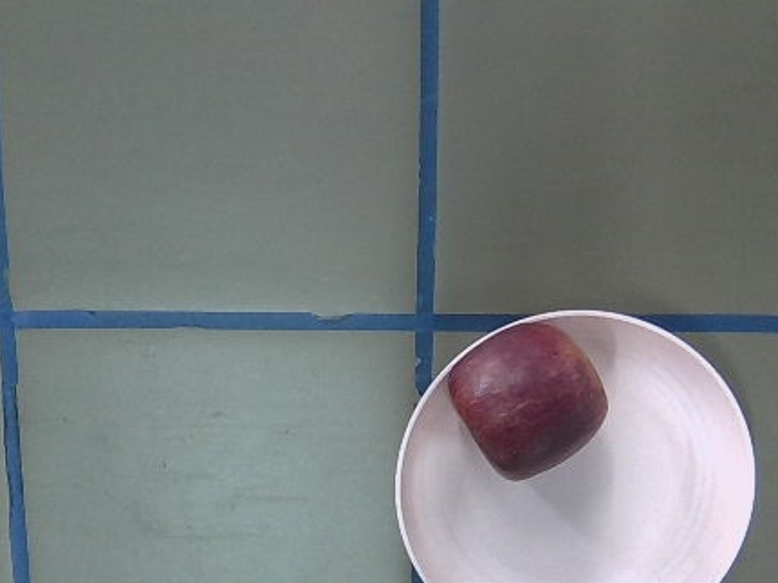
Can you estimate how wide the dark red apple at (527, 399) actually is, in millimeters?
About 69mm.
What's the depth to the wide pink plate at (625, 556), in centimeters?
The depth is 49.2cm.
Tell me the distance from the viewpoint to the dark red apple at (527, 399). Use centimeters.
About 40.3cm from the camera.
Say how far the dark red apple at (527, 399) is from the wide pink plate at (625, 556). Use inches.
My estimate is 5.7in.
